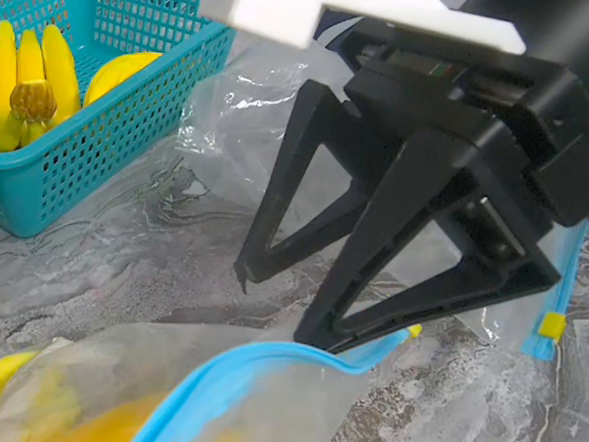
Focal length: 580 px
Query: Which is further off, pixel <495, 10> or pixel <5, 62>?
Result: pixel <5, 62>
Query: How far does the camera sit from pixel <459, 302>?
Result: 23.0 cm
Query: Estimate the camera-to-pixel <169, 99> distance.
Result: 54.7 cm
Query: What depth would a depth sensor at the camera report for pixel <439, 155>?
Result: 20.2 cm
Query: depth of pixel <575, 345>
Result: 47.6 cm
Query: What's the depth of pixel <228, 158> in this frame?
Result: 45.9 cm
